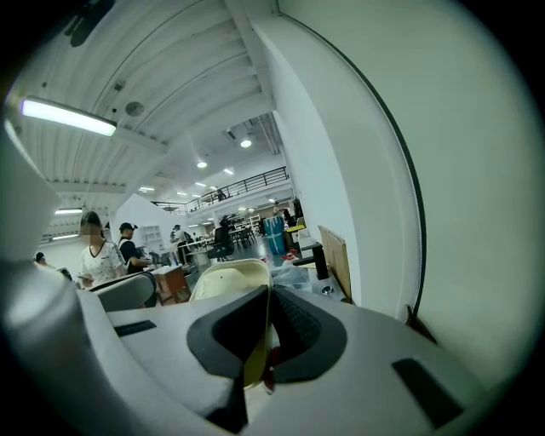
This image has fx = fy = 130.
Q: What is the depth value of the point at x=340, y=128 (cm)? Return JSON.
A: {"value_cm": 30.0}
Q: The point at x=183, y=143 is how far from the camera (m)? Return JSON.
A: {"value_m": 1.680}
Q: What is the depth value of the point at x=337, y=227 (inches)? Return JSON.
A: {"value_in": 19.2}
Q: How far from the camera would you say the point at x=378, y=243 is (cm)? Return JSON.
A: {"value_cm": 29.8}
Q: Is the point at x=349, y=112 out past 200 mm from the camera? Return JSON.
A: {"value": true}
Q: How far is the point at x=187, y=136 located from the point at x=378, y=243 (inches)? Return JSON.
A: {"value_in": 101.7}
